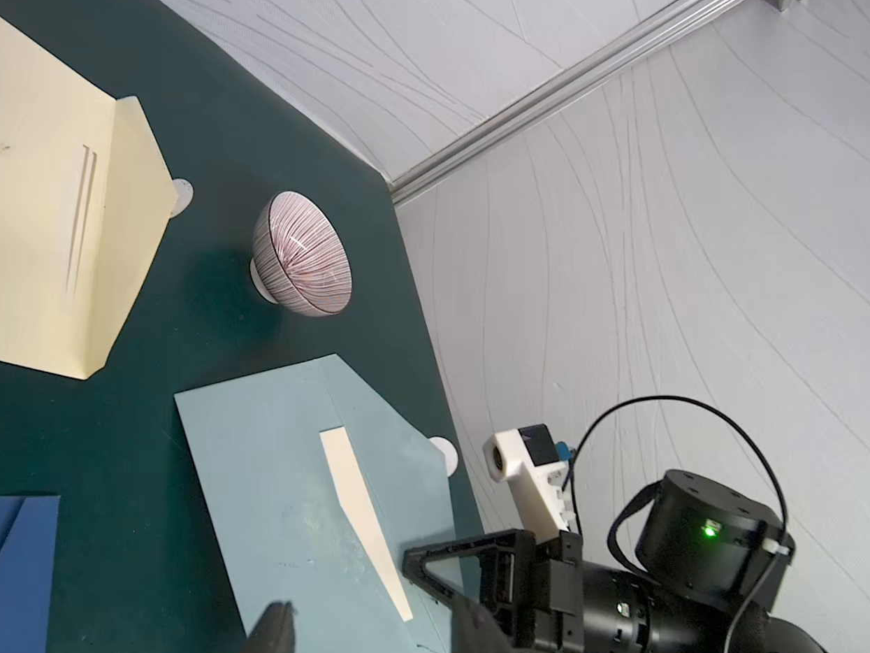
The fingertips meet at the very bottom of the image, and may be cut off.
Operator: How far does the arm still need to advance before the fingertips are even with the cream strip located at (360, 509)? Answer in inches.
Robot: 7.6
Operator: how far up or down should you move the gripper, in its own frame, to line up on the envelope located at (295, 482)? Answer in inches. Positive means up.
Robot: -5.3
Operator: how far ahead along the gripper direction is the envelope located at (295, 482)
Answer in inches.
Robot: 7.9
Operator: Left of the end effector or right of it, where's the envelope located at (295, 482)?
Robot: left
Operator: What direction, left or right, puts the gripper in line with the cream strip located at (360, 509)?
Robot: left
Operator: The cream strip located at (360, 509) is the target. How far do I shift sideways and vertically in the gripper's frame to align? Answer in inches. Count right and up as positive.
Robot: -0.5, -6.0
